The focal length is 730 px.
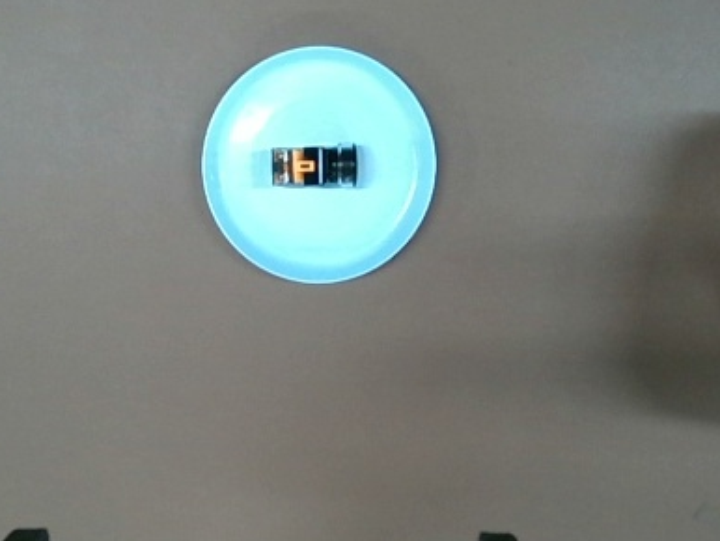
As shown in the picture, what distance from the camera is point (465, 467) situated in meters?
0.635

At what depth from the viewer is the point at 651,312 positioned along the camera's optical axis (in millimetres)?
621

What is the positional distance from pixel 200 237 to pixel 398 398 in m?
0.217

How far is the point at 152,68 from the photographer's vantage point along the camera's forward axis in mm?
579

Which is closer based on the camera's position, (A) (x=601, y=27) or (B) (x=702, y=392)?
(A) (x=601, y=27)

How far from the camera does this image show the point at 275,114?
581mm

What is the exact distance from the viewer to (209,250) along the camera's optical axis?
0.601 m

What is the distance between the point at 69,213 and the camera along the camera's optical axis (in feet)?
1.942

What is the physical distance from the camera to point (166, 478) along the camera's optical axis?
0.627 m

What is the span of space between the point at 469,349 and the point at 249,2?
1.101 feet

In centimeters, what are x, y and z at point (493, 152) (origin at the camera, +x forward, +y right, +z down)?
(59.8, 10.7, -9.6)

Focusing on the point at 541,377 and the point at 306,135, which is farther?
the point at 541,377

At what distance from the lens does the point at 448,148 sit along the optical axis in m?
0.597

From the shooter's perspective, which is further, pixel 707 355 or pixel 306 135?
pixel 707 355

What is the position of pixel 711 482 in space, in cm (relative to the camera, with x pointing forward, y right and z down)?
(64.5, 30.7, 18.6)

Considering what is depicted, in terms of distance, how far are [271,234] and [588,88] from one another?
0.279 metres

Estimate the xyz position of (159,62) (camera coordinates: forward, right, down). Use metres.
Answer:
(0.578, -0.162, -0.167)

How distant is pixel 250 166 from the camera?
58.7 centimetres

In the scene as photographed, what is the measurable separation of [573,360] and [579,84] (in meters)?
0.227

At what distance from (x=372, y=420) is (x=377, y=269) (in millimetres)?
132

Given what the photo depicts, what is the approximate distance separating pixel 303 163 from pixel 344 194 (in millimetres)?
54
